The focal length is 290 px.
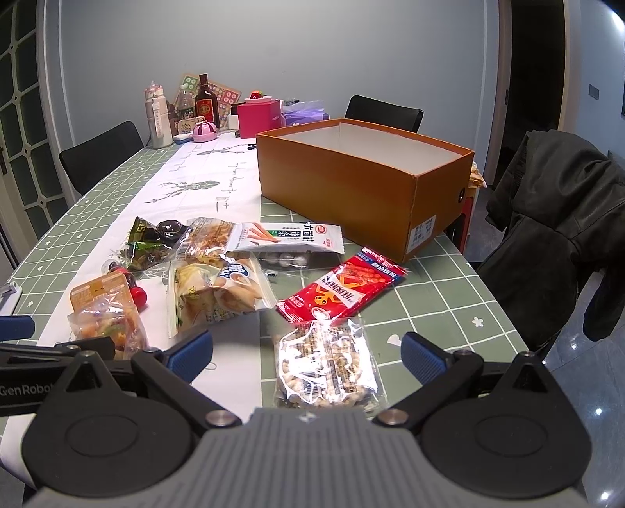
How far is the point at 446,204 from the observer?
368 millimetres

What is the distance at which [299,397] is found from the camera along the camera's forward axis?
0.190 meters

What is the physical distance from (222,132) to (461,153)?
2.960 ft

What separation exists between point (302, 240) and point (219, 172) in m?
0.398

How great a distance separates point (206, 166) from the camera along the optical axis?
0.672m

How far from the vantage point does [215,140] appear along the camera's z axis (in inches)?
35.40

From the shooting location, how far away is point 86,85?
0.844 meters

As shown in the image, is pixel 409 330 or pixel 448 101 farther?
pixel 448 101

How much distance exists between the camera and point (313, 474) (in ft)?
0.130

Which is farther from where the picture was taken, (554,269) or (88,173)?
(88,173)

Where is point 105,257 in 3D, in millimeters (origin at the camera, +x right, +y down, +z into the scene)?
(-311, -8, 372)

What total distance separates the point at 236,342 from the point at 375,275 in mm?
160

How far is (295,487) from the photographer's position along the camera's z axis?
3.7 centimetres

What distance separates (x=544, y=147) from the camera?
510mm

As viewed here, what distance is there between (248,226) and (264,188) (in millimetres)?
153

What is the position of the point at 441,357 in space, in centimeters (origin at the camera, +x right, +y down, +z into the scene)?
(4.7, 3.4, 9.3)

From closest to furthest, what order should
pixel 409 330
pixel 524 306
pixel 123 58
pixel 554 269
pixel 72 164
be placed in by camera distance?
pixel 409 330 < pixel 554 269 < pixel 524 306 < pixel 72 164 < pixel 123 58

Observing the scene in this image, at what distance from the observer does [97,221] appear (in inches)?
18.67

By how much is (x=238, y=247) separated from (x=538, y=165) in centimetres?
68.7

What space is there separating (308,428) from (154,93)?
109.2 cm

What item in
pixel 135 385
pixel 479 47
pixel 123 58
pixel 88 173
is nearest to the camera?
pixel 135 385

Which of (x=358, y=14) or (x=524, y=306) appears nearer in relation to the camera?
(x=524, y=306)

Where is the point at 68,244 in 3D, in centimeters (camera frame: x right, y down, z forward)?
(-44.6, -3.3, 40.9)
